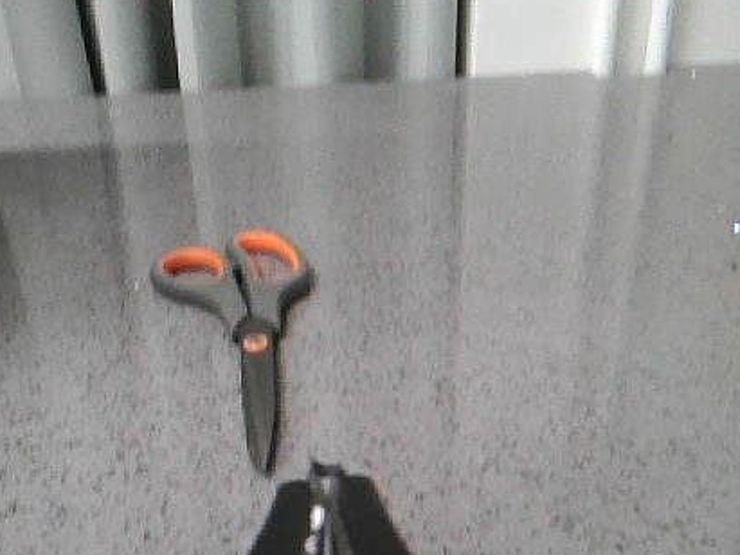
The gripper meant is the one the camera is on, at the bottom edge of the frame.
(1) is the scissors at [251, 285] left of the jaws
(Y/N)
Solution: Y
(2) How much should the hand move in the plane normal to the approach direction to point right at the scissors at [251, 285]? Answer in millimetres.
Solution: 34 millimeters left, 75 millimeters down
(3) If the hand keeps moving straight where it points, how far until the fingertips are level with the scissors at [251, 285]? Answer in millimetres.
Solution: ~313 millimeters
